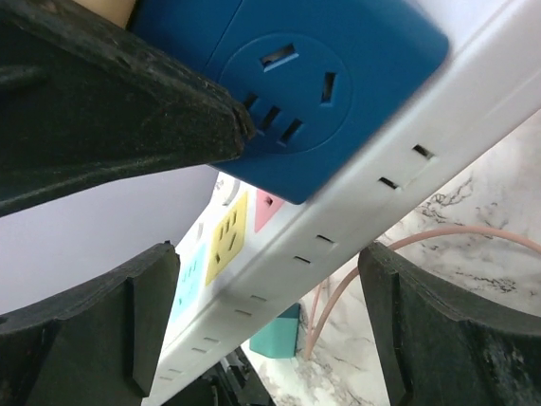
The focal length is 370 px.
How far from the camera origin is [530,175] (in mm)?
174

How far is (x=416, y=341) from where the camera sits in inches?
3.49

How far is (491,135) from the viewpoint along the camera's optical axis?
0.090 metres

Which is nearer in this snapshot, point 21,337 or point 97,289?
point 21,337

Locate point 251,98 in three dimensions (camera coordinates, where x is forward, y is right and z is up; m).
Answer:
(0.084, -0.004, 0.023)

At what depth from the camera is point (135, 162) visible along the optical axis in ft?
0.246

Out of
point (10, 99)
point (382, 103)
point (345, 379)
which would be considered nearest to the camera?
point (10, 99)

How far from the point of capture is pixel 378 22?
73 mm

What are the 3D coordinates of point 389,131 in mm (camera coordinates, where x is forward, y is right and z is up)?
(88, 29, 17)

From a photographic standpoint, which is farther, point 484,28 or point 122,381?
point 122,381

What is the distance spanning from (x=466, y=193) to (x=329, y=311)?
0.432 ft

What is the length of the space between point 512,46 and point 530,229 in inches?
4.95

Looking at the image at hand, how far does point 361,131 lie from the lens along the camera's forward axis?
0.296 ft

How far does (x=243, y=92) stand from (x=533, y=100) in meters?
0.067

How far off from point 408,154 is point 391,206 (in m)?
0.018

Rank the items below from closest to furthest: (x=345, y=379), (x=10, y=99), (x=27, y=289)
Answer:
(x=10, y=99)
(x=345, y=379)
(x=27, y=289)

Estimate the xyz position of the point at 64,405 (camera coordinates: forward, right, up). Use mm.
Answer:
(75, -41, -40)

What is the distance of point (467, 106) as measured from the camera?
0.084 metres

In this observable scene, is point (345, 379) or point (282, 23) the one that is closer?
point (282, 23)

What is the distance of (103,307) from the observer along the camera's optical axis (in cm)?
9.0

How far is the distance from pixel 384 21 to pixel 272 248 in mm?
72

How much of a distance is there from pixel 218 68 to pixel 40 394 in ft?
0.231

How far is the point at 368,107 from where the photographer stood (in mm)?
86
